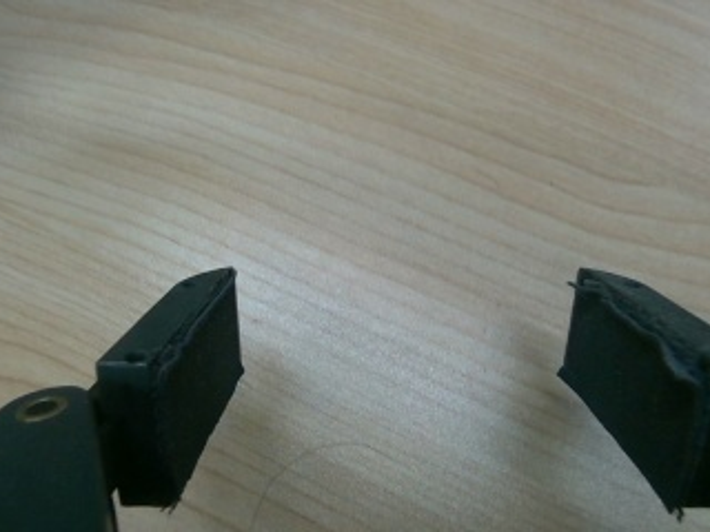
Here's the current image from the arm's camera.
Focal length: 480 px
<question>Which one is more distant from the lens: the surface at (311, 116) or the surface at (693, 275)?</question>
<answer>The surface at (311, 116).</answer>
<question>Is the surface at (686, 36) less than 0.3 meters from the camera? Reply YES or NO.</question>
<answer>YES.</answer>
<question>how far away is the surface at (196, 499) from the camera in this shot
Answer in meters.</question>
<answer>About 0.104 meters.</answer>
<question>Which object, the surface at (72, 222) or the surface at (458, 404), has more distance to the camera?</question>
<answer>The surface at (72, 222).</answer>
